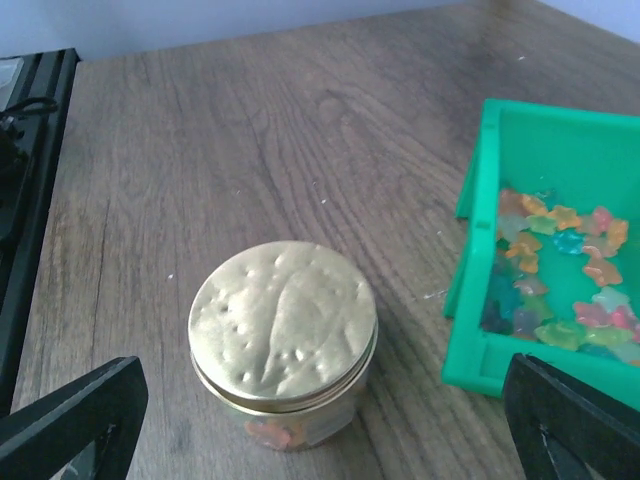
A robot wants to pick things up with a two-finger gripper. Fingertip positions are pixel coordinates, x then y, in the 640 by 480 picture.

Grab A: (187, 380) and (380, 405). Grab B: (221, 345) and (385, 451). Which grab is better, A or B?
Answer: A

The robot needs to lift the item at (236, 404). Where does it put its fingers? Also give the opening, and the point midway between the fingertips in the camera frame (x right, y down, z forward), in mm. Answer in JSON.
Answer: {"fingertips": [[192, 371], [382, 363]], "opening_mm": 90, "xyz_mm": [-15, 60, 184]}

